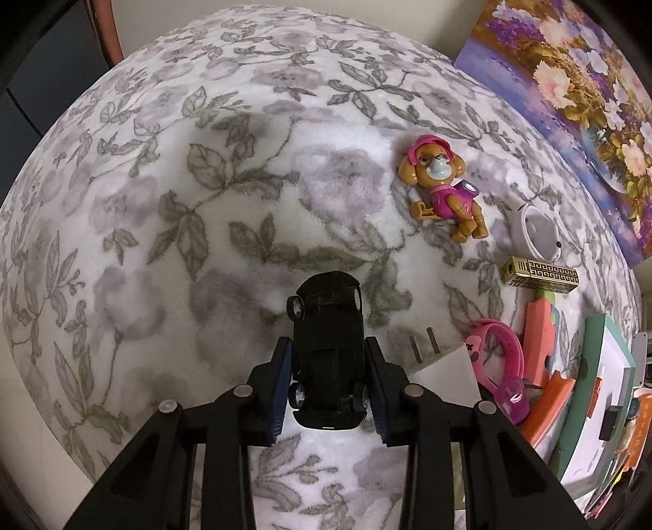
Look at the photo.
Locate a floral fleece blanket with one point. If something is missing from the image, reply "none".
171,195
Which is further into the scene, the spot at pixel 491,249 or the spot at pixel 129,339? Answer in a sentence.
I think the spot at pixel 491,249.
